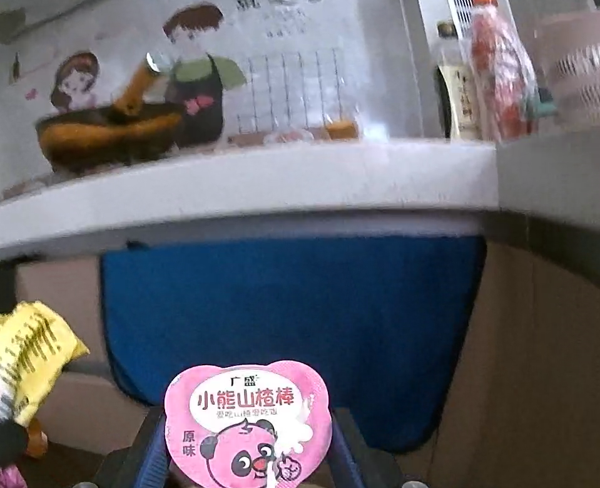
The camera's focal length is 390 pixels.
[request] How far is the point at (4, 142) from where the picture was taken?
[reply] 100.5 centimeters
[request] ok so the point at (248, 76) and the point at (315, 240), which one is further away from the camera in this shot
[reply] the point at (248, 76)
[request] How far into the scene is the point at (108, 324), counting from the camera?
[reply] 37.4 centimeters
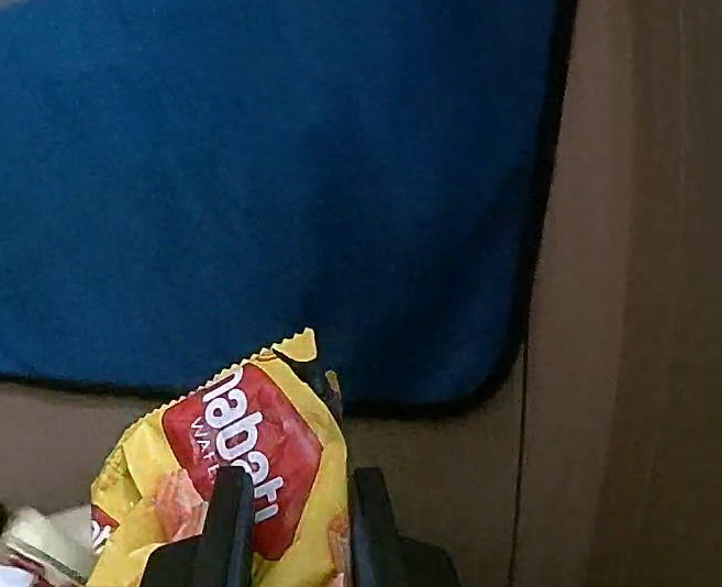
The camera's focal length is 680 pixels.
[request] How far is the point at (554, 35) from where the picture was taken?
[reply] 24.7 centimeters
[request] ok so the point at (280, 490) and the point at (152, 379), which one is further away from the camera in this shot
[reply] the point at (152, 379)
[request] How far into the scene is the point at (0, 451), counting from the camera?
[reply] 35.4 centimeters
